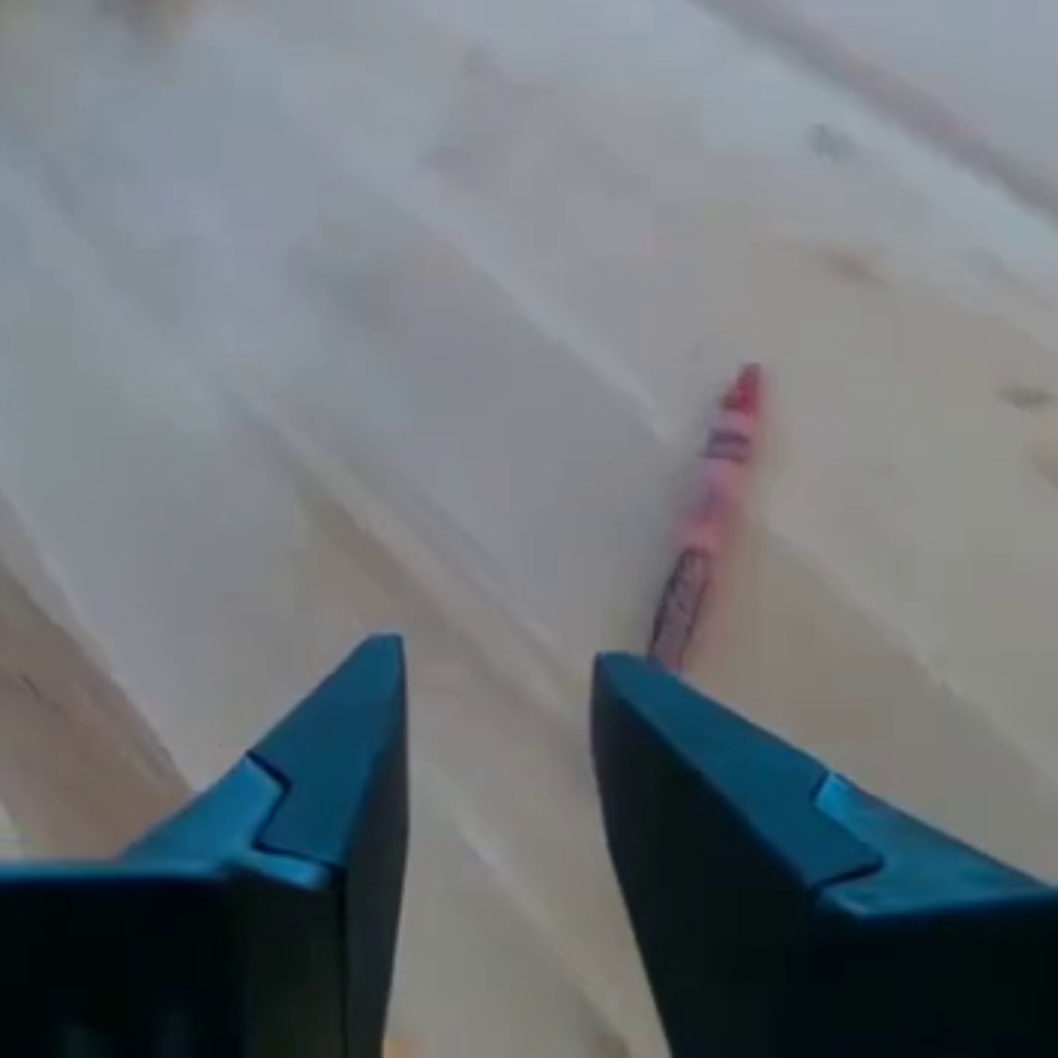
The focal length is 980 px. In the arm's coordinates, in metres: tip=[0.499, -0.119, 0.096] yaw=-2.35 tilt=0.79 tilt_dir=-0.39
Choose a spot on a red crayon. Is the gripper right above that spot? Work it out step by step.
Red crayon: pixel (735, 418)
Where the gripper would land: (659, 769)
Gap right in the picture ~ 0.022 m
Gap up in the picture ~ 0.073 m
Picture right, in the arm's axes = (cos(yaw), sin(yaw)) = (cos(-2.35), sin(-2.35)) = (-0.703, -0.711)
Picture up, in the arm's axes = (-sin(yaw), cos(yaw)) = (0.711, -0.703)
Move = gap right * picture right + gap up * picture up = 0.022 * (-0.703, -0.711) + 0.073 * (0.711, -0.703) = (0.036, -0.067) m
Target = tip + move = (0.499, -0.119) + (0.036, -0.067) = (0.535, -0.186) m
Length of the move = sqrt(0.036**2 + (-0.067)**2) = 0.076 m
Lined up (within 0.02 m)? 0.076 >= 0.02, so no
